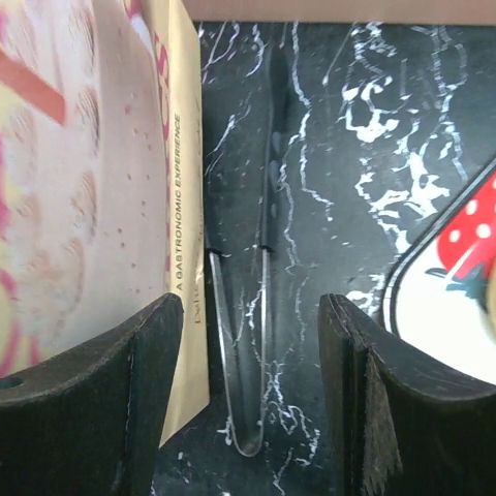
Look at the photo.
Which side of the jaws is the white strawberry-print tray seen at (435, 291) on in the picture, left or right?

right

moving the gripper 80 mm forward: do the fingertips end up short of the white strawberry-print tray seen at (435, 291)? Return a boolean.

false

